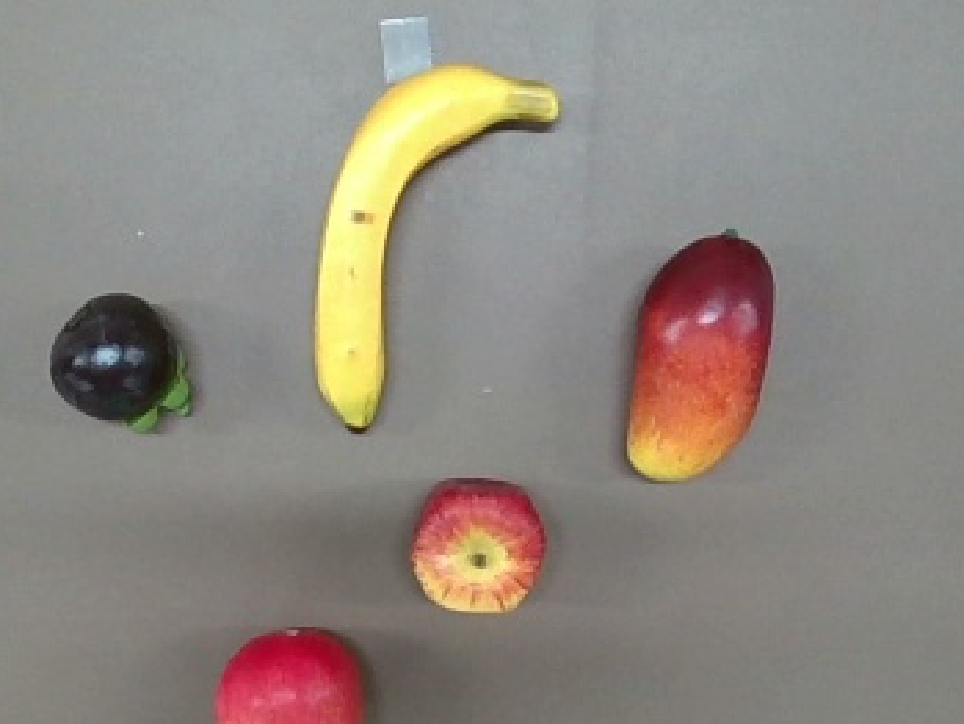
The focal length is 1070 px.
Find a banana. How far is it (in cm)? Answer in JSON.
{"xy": [435, 109], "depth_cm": 50.0}
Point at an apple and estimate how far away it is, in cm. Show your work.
Pixel: (482, 537)
Edges: (412, 545), (545, 545)
Span in pixels = 545 - 412 = 133 px
True span ~ 6.4 cm
Depth = focal length * true span / span in pixels = 1070 * 6.4 / 133 = 51.5 cm
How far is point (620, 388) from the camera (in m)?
0.555
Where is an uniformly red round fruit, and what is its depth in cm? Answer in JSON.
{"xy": [291, 686], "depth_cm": 52.9}
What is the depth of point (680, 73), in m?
0.524
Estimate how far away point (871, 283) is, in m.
0.540
